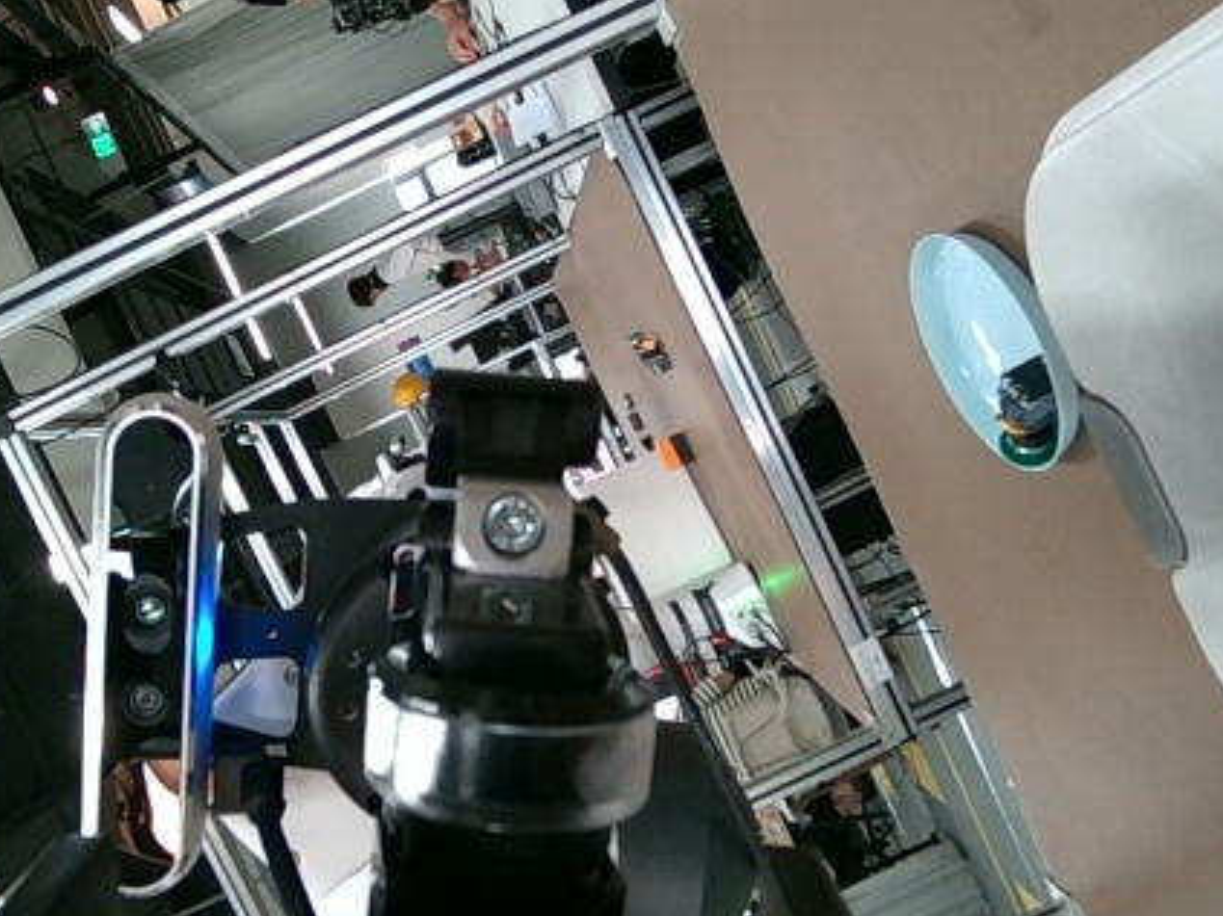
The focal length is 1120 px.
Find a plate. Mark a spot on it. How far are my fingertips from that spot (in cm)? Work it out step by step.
Where the fingertips would meet: pixel (448, 871), depth ≈ 16.4 cm
Plate: pixel (981, 316), depth ≈ 78.7 cm
Forward = object depth − fingertip depth = 78.7 − 16.4 = 62.3 cm
Right of the fingertips ≈ 33.5 cm
Down from the fingertips ≈ -16.4 cm
Straight-line distance = √(forward² + right² + down²) = √(62.3² + 33.5² + (-16.4)²) = 72.6 cm
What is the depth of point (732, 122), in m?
1.209
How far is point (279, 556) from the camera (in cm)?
28.7
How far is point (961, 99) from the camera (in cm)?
70.5
